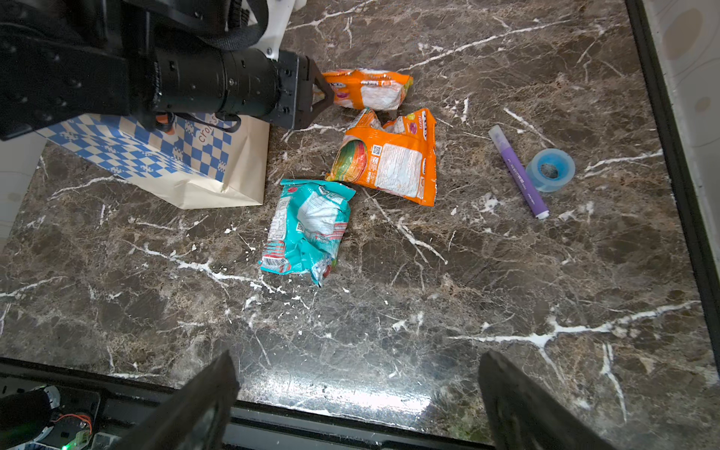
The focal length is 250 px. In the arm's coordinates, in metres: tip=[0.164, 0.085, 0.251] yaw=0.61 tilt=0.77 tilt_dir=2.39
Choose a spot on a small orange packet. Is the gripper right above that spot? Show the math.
Small orange packet: pixel (366, 93)
Where the gripper would land: (397, 321)
Gap right in the image ≈ -0.030 m
Gap up in the image ≈ 0.288 m
Image right, in the arm's axes = (cos(yaw), sin(yaw)) = (cos(0.61), sin(0.61)) = (0.820, 0.573)
Image up, in the arm's axes = (-sin(yaw), cos(yaw)) = (-0.573, 0.820)
Move = gap right · image right + gap up · image up = -0.030 · (0.820, 0.573) + 0.288 · (-0.573, 0.820) = (-0.190, 0.219) m
Target = tip + move = (0.164, 0.085) + (-0.190, 0.219) = (-0.026, 0.304) m
Distance to move = √((-0.190)² + 0.219²) = 0.290 m
Lined up (within 0.02 m)? 0.290 ≥ 0.02, so no
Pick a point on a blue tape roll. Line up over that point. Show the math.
Blue tape roll: pixel (550, 170)
Where the gripper would land: (397, 321)
Gap right in the image ≈ 0.205 m
Gap up in the image ≈ 0.179 m
Image right, in the arm's axes = (cos(yaw), sin(yaw)) = (cos(0.61), sin(0.61)) = (0.820, 0.573)
Image up, in the arm's axes = (-sin(yaw), cos(yaw)) = (-0.573, 0.820)
Move = gap right · image right + gap up · image up = 0.205 · (0.820, 0.573) + 0.179 · (-0.573, 0.820) = (0.066, 0.264) m
Target = tip + move = (0.164, 0.085) + (0.066, 0.264) = (0.230, 0.349) m
Distance to move = √(0.066² + 0.264²) = 0.272 m
Lined up before moving (within 0.02 m)? 0.272 ≥ 0.02, so no
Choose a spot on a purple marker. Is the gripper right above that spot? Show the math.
Purple marker: pixel (518, 175)
Where the gripper would land: (397, 321)
Gap right in the image ≈ 0.165 m
Gap up in the image ≈ 0.174 m
Image right, in the arm's axes = (cos(yaw), sin(yaw)) = (cos(0.61), sin(0.61)) = (0.820, 0.573)
Image up, in the arm's axes = (-sin(yaw), cos(yaw)) = (-0.573, 0.820)
Move = gap right · image right + gap up · image up = 0.165 · (0.820, 0.573) + 0.174 · (-0.573, 0.820) = (0.036, 0.237) m
Target = tip + move = (0.164, 0.085) + (0.036, 0.237) = (0.200, 0.322) m
Distance to move = √(0.036² + 0.237²) = 0.240 m
Lined up (within 0.02 m)? 0.240 ≥ 0.02, so no
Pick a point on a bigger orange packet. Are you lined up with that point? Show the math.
Bigger orange packet: pixel (389, 163)
Where the gripper would land: (397, 321)
Gap right in the image ≈ -0.001 m
Gap up in the image ≈ 0.187 m
Image right, in the arm's axes = (cos(yaw), sin(yaw)) = (cos(0.61), sin(0.61)) = (0.820, 0.573)
Image up, in the arm's axes = (-sin(yaw), cos(yaw)) = (-0.573, 0.820)
Move = gap right · image right + gap up · image up = -0.001 · (0.820, 0.573) + 0.187 · (-0.573, 0.820) = (-0.108, 0.153) m
Target = tip + move = (0.164, 0.085) + (-0.108, 0.153) = (0.056, 0.238) m
Distance to move = √((-0.108)² + 0.153²) = 0.187 m
Lined up (within 0.02 m)? 0.187 ≥ 0.02, so no
